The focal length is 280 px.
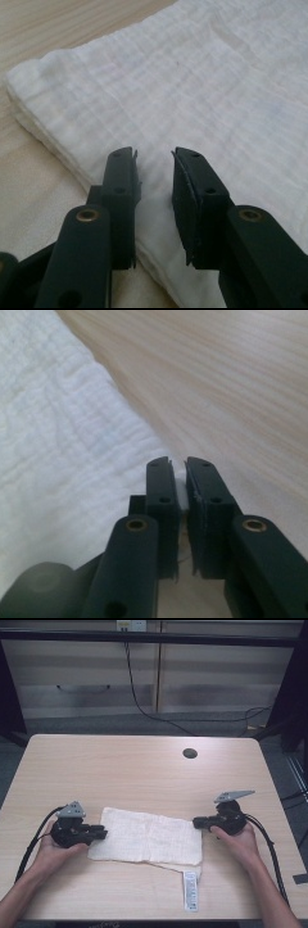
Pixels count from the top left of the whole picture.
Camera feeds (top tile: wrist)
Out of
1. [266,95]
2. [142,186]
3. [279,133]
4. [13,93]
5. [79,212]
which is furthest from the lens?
[266,95]

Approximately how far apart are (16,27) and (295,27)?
198mm

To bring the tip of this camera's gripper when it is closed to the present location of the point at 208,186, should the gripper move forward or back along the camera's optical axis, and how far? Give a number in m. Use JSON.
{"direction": "back", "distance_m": 0.038}

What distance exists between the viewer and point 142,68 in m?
0.15

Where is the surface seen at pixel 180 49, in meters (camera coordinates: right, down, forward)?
(0.015, -0.063, 0.169)

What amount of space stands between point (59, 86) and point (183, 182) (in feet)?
0.23

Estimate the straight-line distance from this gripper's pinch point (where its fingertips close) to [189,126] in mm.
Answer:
31

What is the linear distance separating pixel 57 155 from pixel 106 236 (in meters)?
0.06

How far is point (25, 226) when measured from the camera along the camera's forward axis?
0.10m

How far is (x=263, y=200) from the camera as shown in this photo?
11.4cm

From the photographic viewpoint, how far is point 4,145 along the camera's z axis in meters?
0.11

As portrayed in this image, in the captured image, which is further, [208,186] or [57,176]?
[57,176]

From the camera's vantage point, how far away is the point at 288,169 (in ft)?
0.45

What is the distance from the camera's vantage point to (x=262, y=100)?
16.1cm

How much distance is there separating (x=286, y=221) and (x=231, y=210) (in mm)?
46

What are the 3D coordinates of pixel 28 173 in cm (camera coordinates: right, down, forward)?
(-5.2, 0.8, 11.1)

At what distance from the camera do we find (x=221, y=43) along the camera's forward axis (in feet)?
0.60

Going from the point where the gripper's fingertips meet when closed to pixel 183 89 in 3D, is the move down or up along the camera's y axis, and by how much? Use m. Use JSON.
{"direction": "up", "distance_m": 0.042}

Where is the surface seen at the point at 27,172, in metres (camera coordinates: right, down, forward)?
(-0.053, 0.008, 0.111)

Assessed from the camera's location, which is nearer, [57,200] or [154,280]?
[154,280]

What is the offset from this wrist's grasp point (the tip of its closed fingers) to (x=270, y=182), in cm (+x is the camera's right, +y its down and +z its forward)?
(5.4, 0.6, 1.7)

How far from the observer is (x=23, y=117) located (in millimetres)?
121

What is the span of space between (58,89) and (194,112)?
67 mm

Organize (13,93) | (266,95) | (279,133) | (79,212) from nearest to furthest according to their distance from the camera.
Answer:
(79,212), (13,93), (279,133), (266,95)

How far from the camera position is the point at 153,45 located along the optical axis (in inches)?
6.46

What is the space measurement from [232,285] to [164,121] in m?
0.07

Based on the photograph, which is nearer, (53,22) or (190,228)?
(190,228)
